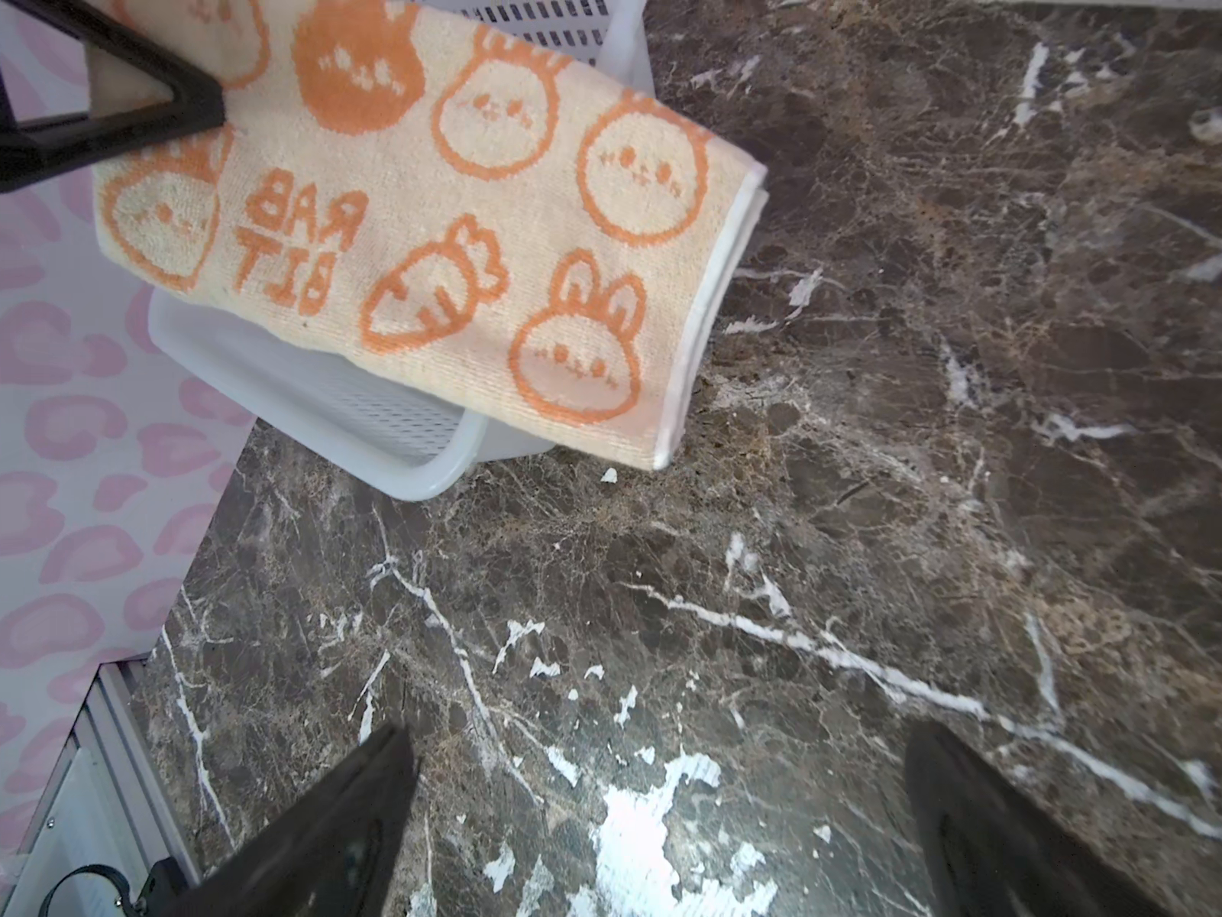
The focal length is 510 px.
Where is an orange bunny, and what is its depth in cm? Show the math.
Location: (571, 358)
Edges: (552, 418), (622, 276)
Apparent span = sqrt((622 - 552)^2 + (418 - 276)^2) = 158 px
Real span: about 5.4 cm
Depth = focal length * real span / apparent span = 510 * 5.4 / 158 = 17.4 cm
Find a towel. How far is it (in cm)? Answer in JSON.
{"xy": [449, 208], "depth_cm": 19.2}
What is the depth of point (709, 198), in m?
0.178
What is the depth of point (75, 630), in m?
0.491
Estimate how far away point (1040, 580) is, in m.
0.205
